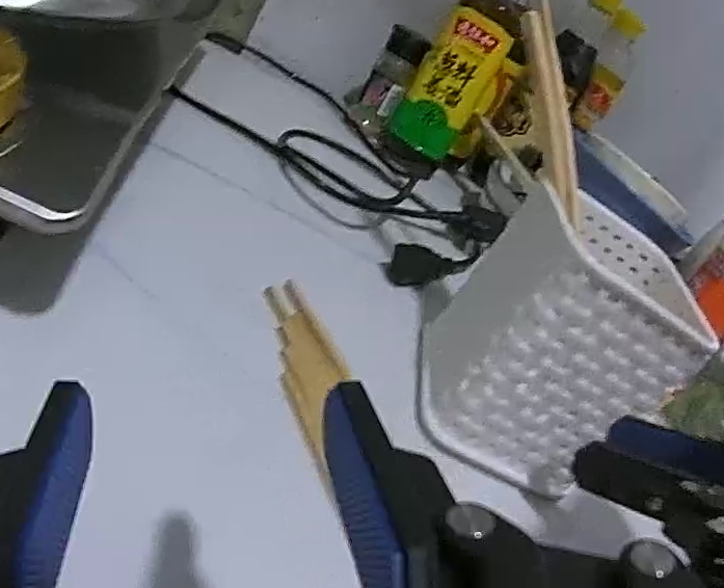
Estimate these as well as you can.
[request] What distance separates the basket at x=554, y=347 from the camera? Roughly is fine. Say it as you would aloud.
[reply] twenty-six centimetres
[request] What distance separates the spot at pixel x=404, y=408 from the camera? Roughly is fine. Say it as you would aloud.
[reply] thirty-one centimetres
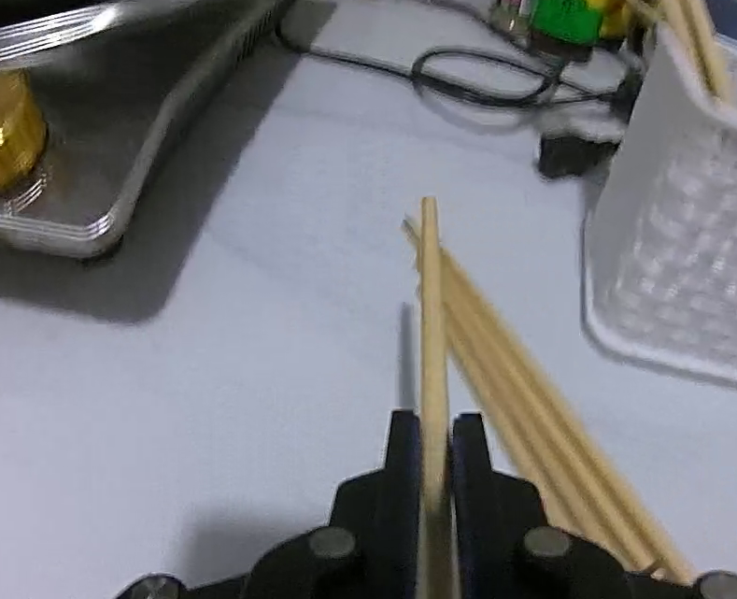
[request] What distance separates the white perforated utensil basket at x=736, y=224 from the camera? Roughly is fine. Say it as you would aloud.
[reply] sixteen centimetres
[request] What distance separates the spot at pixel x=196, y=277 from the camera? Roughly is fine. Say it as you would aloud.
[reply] twenty-four centimetres
